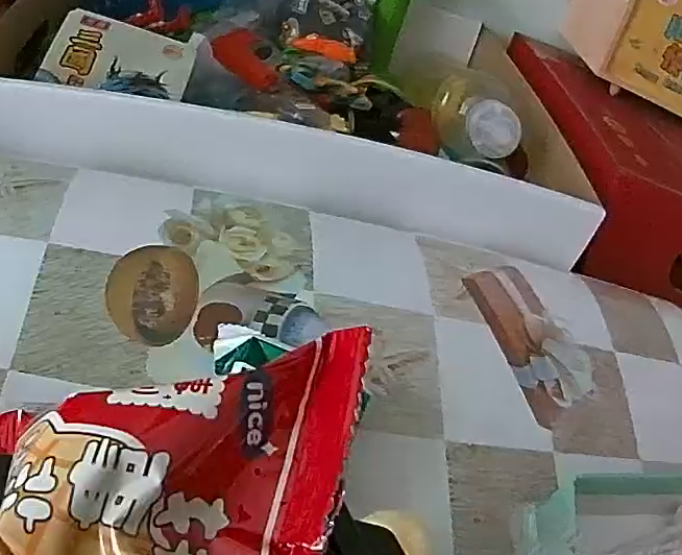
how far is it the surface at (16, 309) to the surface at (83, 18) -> The distance from the surface at (16, 309) to the surface at (83, 18) is 26.7 cm.
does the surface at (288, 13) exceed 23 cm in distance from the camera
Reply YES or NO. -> YES
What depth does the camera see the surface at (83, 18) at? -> The surface at (83, 18) sits 40.7 cm from the camera.
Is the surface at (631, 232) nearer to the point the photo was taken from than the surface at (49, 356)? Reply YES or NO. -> NO
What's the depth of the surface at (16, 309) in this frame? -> The photo places the surface at (16, 309) at a depth of 23.7 cm.
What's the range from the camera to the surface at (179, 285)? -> The camera is separated from the surface at (179, 285) by 27.2 cm.
